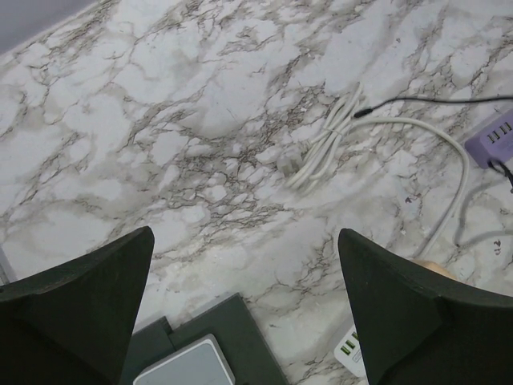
How far the fingers are from the purple power strip @ <492, 143>? Measure in centimetres. Leave out the unit.
Answer: 43.2
